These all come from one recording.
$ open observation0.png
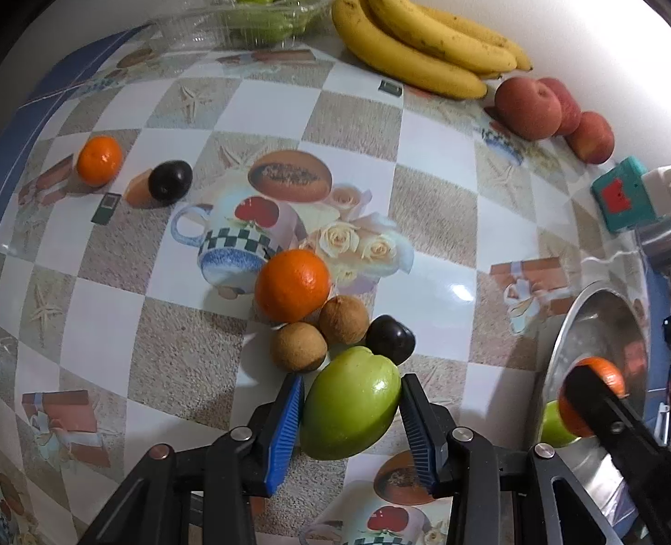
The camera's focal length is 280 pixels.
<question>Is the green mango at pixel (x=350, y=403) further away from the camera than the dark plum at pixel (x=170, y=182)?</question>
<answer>no</answer>
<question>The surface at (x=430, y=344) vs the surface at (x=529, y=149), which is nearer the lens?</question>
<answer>the surface at (x=430, y=344)</answer>
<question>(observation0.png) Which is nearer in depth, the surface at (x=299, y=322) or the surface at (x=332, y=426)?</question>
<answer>the surface at (x=332, y=426)</answer>
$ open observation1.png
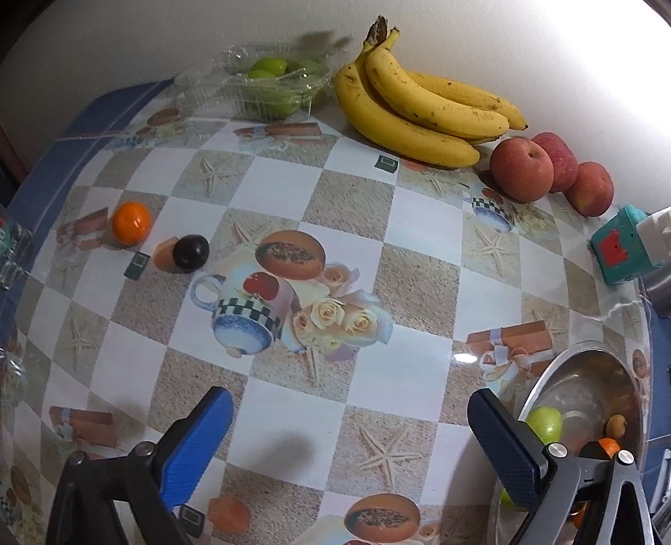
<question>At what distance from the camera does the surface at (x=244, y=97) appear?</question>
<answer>25 cm</answer>
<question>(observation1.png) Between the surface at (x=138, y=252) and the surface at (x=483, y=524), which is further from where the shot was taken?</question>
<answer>the surface at (x=138, y=252)</answer>
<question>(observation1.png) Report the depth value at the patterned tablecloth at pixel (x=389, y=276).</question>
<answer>21 cm</answer>
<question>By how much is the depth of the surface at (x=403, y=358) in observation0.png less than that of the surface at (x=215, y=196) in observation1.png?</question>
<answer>9 cm</answer>
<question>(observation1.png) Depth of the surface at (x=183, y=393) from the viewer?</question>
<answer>16 cm</answer>
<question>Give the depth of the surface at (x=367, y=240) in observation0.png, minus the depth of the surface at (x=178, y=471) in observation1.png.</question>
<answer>11 cm</answer>
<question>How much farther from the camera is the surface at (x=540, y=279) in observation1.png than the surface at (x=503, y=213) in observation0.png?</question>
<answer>3 cm</answer>
